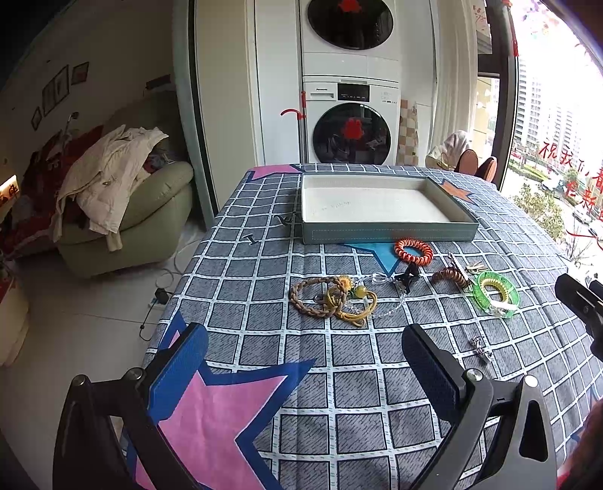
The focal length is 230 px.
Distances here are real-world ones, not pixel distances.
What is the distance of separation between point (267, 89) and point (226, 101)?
0.36 metres

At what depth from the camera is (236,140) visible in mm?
1016

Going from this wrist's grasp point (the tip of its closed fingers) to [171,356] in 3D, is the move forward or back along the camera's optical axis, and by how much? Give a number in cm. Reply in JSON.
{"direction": "back", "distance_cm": 5.5}

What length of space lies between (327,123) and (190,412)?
1435 mm

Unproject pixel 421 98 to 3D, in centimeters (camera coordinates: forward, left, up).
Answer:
(118.1, -81.0, 109.9)

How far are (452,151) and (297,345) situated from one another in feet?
4.03

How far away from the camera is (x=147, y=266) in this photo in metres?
1.13

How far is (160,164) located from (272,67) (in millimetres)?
839

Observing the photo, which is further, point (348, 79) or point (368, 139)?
point (368, 139)

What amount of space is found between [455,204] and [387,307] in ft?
0.93

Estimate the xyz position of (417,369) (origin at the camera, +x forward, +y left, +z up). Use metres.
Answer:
(0.086, -0.050, -0.050)

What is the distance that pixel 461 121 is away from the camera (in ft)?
3.07

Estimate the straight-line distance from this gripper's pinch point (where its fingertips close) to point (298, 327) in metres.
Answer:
0.10

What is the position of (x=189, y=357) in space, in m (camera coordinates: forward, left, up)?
(0.087, 0.050, -0.044)

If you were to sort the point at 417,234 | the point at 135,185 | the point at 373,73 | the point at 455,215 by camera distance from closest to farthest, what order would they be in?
1. the point at 417,234
2. the point at 455,215
3. the point at 135,185
4. the point at 373,73

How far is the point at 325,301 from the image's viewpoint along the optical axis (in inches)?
9.48

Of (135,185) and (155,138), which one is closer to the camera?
(135,185)

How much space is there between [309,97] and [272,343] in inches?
53.39

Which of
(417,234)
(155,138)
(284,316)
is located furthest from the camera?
(155,138)

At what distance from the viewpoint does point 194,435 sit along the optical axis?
0.433 ft

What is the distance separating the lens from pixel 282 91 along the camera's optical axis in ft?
3.63

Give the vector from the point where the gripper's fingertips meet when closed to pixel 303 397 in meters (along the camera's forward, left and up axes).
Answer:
(0.032, 0.000, -0.078)

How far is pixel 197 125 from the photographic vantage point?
952mm

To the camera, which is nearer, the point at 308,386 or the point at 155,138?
the point at 308,386

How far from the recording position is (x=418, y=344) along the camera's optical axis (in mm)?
88

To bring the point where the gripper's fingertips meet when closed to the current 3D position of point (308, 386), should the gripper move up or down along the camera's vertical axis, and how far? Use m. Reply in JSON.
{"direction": "down", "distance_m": 0.071}

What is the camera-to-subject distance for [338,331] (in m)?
0.21
